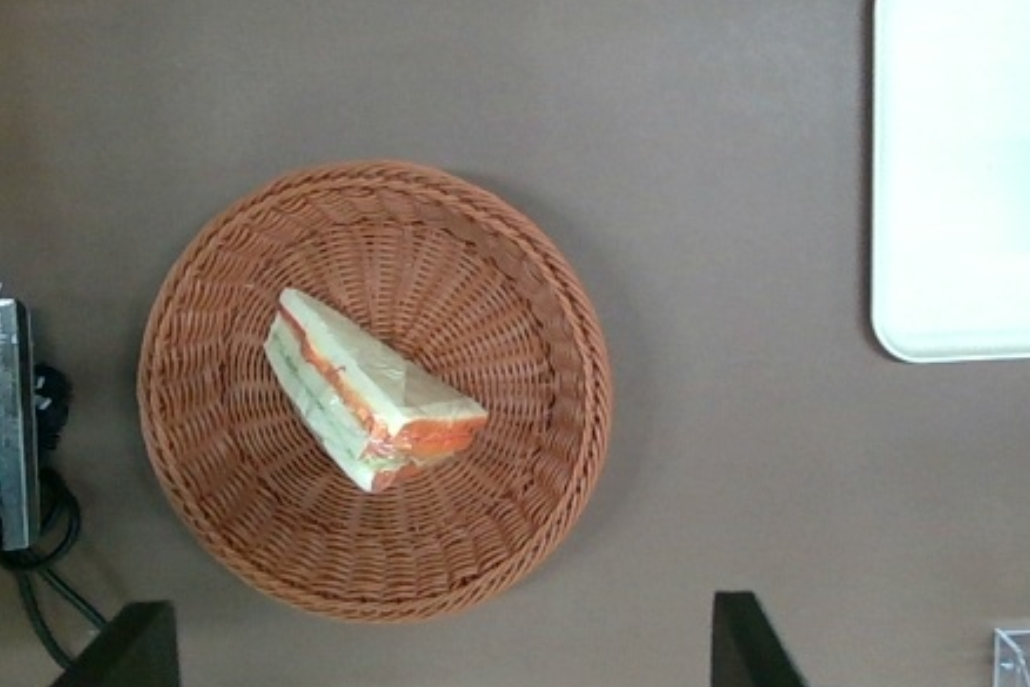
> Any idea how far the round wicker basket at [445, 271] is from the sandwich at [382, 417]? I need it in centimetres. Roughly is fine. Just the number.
13
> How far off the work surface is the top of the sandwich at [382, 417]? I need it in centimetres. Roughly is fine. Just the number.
12
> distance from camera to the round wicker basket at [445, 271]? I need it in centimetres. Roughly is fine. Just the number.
61
